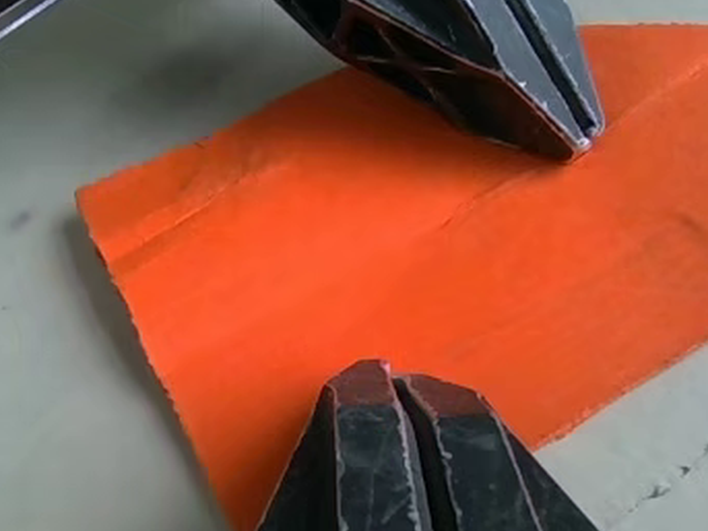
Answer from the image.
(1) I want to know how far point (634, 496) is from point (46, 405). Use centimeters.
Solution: Approx. 8 centimeters.
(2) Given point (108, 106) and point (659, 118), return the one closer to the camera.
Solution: Point (659, 118).
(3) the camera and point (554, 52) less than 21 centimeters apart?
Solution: Yes.
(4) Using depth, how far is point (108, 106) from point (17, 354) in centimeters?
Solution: Approx. 5 centimeters.
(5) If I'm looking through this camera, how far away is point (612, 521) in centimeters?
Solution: Approx. 10 centimeters.
